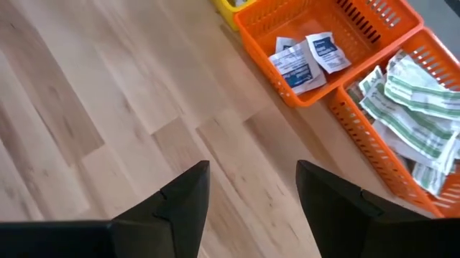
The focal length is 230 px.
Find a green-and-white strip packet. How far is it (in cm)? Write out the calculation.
Position in the image: (425, 131)
Edge pixels: (366, 94), (446, 143)
Apparent size = √((446 - 366)² + (143 - 94)²) = 94 px
Actual size ≈ 8.2 cm
Distance = focal length × actual size / apparent size = 230 × 8.2 / 94 = 20.1 cm
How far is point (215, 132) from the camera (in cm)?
25.7
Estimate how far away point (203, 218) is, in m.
0.09
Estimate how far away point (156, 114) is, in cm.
25.8
